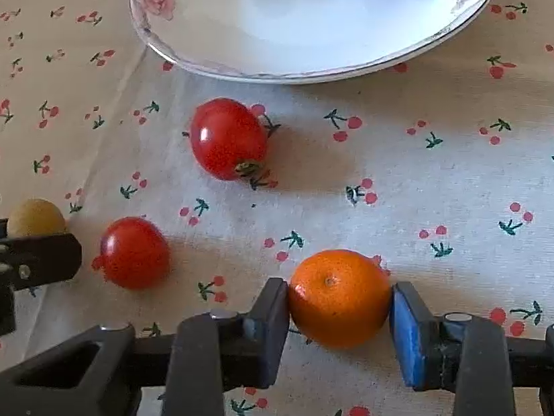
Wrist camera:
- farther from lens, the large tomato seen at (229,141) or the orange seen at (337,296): the large tomato
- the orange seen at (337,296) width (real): 3 cm
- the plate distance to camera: 24 cm
